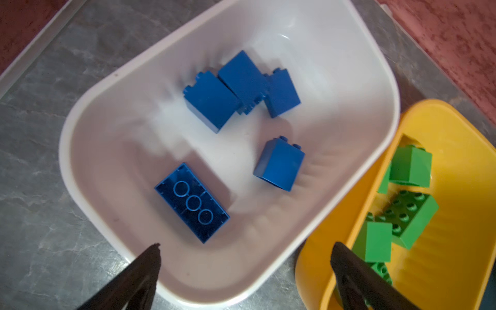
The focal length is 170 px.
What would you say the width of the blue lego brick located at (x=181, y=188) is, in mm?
Approximately 33mm.
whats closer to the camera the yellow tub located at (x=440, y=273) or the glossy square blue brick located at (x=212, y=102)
The glossy square blue brick is nearer.
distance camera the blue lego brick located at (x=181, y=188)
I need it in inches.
6.2in from the camera.
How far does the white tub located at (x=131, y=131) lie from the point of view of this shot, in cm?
Close to 15.8cm.
